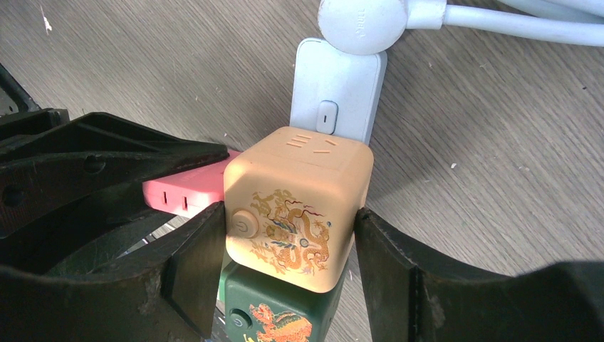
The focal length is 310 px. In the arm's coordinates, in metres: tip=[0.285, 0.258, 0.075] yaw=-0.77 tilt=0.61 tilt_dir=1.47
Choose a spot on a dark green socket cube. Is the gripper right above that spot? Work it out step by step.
Dark green socket cube: pixel (278, 313)
Where the gripper would land: (292, 212)
Gap right in the image ~ -0.001 m
Gap up in the image ~ -0.051 m
Image right, in the arm's axes = (cos(yaw), sin(yaw)) = (cos(-0.77), sin(-0.77)) = (0.718, -0.696)
Image up, in the arm's axes = (-sin(yaw), cos(yaw)) = (0.696, 0.718)
Move = gap right * image right + gap up * image up = -0.001 * (0.718, -0.696) + (-0.051) * (0.696, 0.718) = (-0.036, -0.036) m
Goal = tip + move = (0.285, 0.258) + (-0.036, -0.036) = (0.249, 0.222) m
Length of the move = sqrt((-0.036)**2 + (-0.036)**2) = 0.051 m
Lined up (within 0.02 m)? 0.051 >= 0.02, so no
